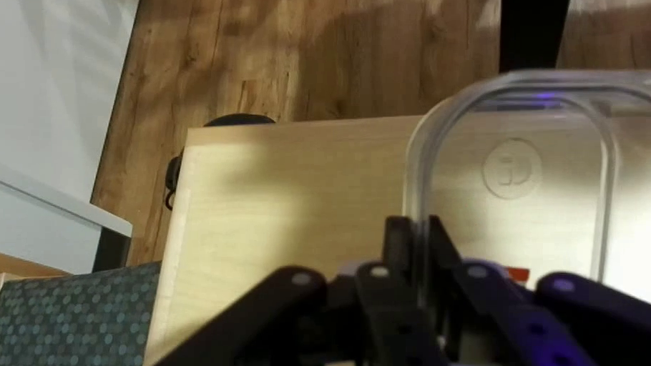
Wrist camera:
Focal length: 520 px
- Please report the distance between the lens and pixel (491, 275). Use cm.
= 13
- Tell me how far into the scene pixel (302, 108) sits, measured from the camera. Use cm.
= 140
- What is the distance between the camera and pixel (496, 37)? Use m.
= 1.31
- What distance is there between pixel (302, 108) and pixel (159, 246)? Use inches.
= 21
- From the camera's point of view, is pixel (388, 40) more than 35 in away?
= Yes.
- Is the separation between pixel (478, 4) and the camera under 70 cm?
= No.
